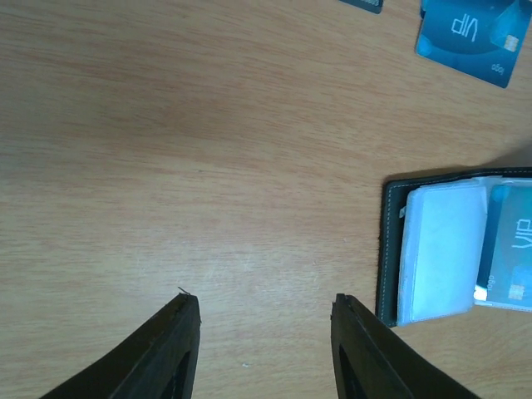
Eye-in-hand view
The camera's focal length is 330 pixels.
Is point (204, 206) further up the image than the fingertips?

Yes

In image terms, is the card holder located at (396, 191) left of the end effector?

No

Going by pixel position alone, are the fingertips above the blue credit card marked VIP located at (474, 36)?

No

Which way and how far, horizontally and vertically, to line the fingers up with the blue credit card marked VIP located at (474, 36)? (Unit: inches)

right 5.0, up 2.9

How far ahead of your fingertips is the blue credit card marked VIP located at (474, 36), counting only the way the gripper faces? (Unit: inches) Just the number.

6.0

